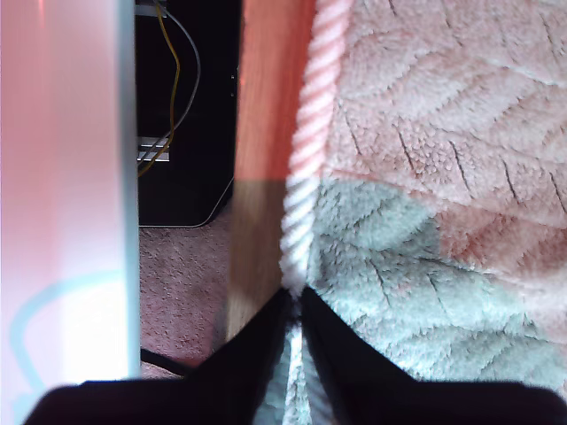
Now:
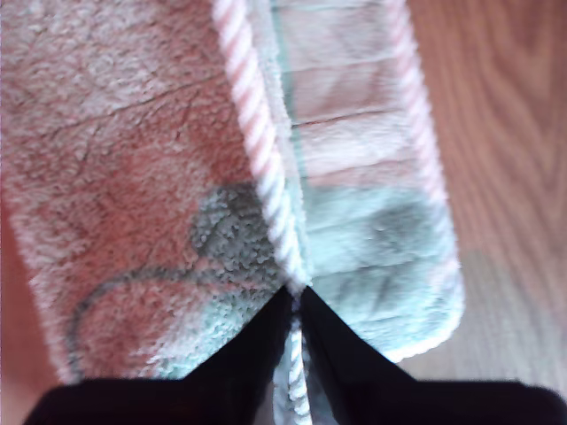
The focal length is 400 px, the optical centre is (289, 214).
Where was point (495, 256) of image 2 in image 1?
out of view
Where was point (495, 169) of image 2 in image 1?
out of view
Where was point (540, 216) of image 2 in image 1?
out of view
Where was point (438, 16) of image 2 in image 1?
out of view
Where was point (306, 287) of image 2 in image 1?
on the gripper
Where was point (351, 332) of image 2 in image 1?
on the gripper
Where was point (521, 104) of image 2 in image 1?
out of view
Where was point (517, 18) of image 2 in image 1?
out of view
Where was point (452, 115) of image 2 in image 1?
out of view
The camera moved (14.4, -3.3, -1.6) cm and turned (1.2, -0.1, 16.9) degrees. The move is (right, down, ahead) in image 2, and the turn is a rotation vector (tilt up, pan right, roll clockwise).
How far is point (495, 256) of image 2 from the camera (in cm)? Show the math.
Match in image 1: out of view, so can't triangulate
Estimated depth ≈ 18.0 cm
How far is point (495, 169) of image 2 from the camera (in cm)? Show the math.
Match in image 1: out of view, so can't triangulate
Estimated depth ≈ 17.3 cm
